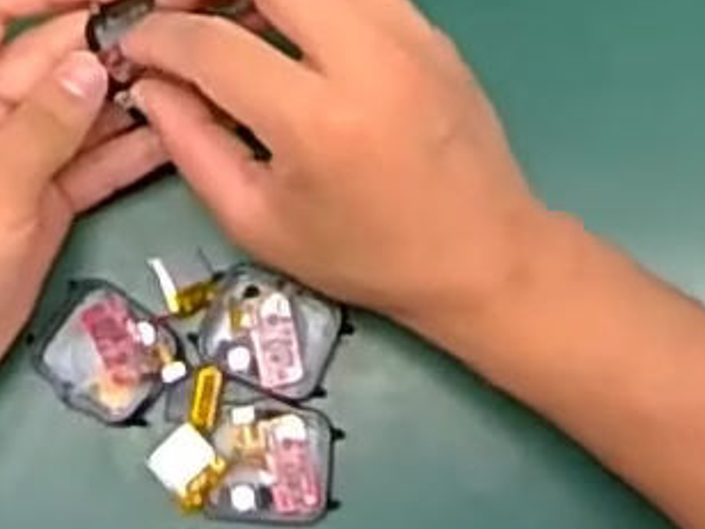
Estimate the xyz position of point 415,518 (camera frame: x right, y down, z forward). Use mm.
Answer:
(20, 83, 468)

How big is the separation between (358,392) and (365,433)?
1.4cm

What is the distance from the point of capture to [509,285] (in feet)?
1.353

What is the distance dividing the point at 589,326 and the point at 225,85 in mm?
125

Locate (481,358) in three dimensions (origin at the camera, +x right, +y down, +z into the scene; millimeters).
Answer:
(38, 28, 425)

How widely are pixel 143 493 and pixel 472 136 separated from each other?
6.49 inches

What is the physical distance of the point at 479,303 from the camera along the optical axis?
0.415 m

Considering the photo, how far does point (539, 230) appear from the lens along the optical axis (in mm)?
421

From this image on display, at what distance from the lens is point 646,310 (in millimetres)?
414

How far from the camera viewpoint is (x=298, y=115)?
0.378 metres

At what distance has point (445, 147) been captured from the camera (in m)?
0.396

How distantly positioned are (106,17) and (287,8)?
77mm

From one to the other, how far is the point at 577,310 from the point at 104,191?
159 millimetres

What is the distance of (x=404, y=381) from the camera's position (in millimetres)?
472

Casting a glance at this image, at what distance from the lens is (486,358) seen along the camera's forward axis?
42.4 cm

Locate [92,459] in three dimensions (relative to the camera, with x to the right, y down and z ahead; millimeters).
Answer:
(-85, 64, 467)

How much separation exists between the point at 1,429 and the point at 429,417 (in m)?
0.140

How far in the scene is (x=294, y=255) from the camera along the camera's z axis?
0.409m
